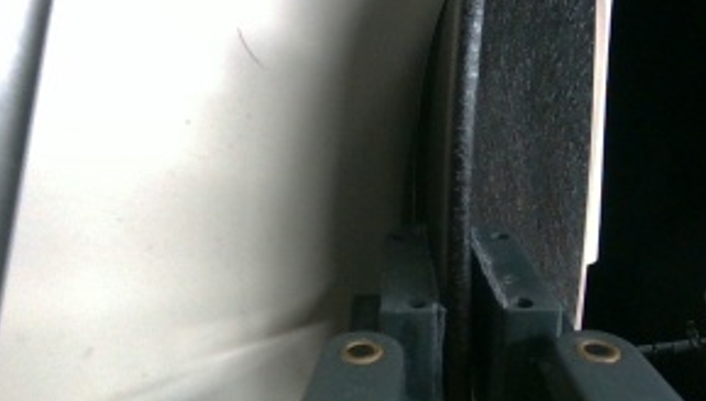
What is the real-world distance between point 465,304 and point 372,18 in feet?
0.208

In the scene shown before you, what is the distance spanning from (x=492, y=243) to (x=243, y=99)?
0.157 ft

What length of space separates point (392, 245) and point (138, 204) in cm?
5.2

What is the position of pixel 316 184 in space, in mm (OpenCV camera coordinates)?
(-6, -3, 99)

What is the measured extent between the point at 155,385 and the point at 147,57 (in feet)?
0.137

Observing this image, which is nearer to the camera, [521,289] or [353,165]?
[521,289]

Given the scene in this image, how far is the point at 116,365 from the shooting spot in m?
0.066

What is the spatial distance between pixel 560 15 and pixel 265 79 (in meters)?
0.135

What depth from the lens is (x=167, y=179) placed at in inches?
2.80

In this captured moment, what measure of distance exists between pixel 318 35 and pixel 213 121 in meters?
0.030

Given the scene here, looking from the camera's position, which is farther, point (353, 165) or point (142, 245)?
point (353, 165)

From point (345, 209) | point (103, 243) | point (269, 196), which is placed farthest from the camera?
point (345, 209)

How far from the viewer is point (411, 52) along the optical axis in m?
0.124

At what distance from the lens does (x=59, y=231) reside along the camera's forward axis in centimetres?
6.0

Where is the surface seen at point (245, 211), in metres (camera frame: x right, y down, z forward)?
(-0.016, 0.002, 0.084)

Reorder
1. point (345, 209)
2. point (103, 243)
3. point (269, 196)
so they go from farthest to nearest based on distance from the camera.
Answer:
point (345, 209), point (269, 196), point (103, 243)

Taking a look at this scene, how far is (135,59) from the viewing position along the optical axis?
0.066 metres

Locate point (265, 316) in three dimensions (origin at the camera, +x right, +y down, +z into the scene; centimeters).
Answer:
(-1.4, 1.9, 8.9)

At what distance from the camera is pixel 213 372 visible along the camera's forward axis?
8.0 centimetres

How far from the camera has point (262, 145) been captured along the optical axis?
8.6cm

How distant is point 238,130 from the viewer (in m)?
0.081

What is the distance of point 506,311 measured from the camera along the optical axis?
7.3 centimetres

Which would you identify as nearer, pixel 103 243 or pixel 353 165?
pixel 103 243
